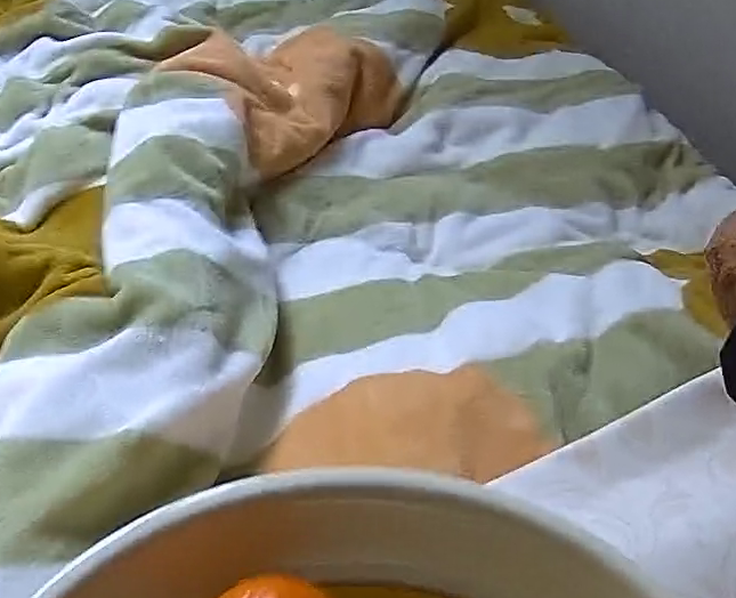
How much further from the camera does the surface at 396,6 appear to be than the surface at 508,506?
Options: 0.186 m | 0.709 m | 0.096 m | 0.364 m
-> 0.709 m
How much further from the camera does the surface at 405,47 appear to be than the surface at 484,305?
Options: 0.289 m | 0.492 m
-> 0.289 m
Depth of the surface at 563,346 from the viewer?
Options: 0.929 m | 0.516 m
-> 0.516 m
Could you check if the surface at 152,237 is closer to the camera than 0.3 m?
Options: Yes | No
-> No
I'd like to know the distance between the surface at 152,237 and the surface at 508,506.
Options: 0.242 m | 0.791 m | 0.533 m | 0.359 m
-> 0.359 m
